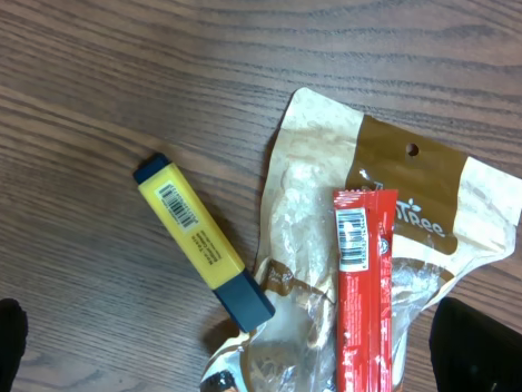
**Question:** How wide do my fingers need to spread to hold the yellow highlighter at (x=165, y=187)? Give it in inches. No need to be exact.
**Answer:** 1

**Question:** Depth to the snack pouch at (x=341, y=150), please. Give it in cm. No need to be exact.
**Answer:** 21

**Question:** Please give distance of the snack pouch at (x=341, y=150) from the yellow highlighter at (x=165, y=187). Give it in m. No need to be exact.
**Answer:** 0.10

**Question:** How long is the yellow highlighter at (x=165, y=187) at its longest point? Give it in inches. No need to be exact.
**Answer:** 5

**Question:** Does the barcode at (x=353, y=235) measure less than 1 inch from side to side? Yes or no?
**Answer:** yes

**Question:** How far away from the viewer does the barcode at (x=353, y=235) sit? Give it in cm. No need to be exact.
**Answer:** 19

